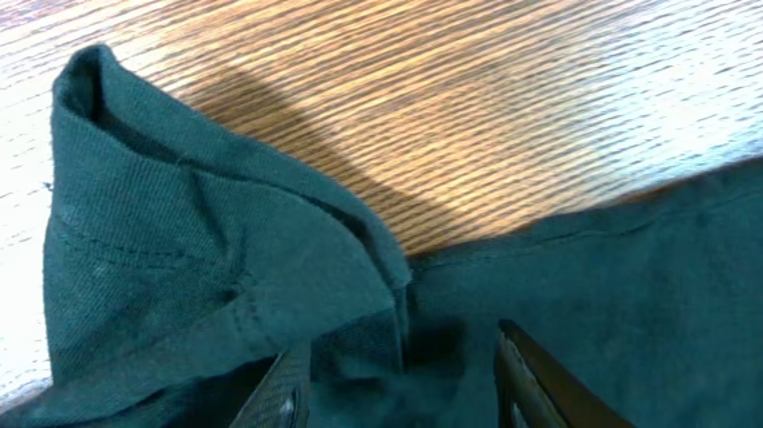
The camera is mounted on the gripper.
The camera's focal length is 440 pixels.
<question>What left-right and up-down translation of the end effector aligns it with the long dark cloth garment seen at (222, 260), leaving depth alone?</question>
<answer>The move is 3.8 centimeters to the left and 1.9 centimeters up.</answer>
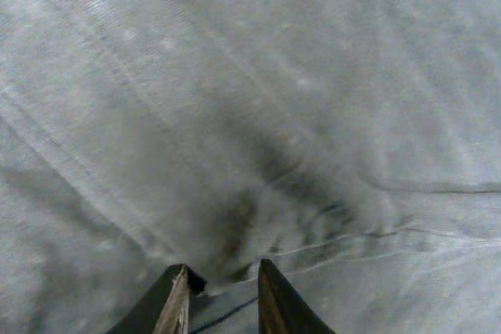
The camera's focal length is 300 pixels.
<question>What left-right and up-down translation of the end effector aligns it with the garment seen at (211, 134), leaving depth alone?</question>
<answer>The move is 0.4 centimeters to the left and 3.6 centimeters up.</answer>
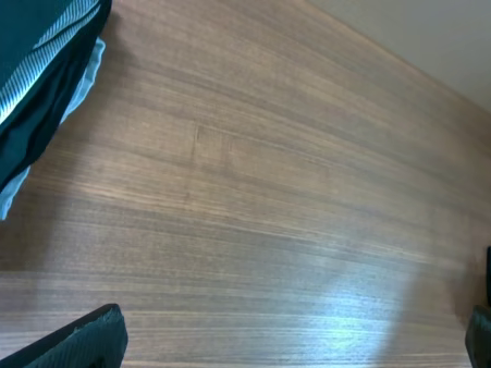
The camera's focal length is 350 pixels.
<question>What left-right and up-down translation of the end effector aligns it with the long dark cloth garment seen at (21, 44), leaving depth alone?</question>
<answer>The move is 17.4 centimeters to the left and 6.2 centimeters up.</answer>
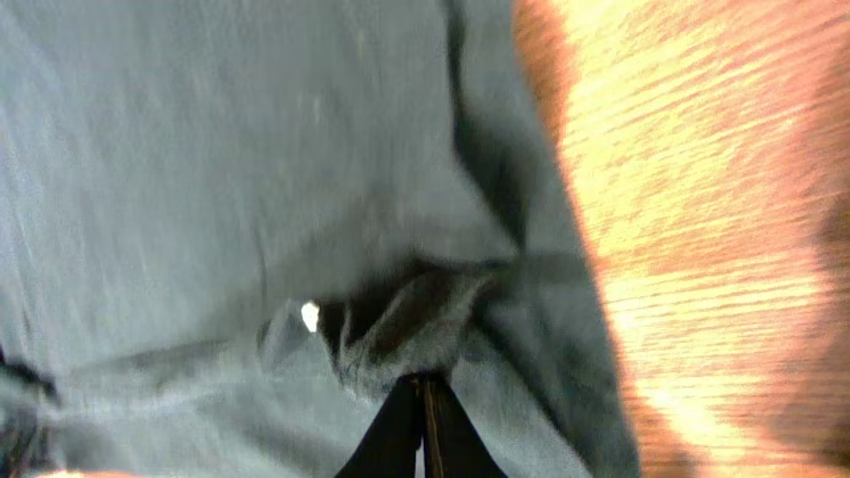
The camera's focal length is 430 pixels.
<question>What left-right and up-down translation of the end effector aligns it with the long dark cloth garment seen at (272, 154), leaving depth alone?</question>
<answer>The move is 4.6 centimeters to the left and 3.9 centimeters up.</answer>
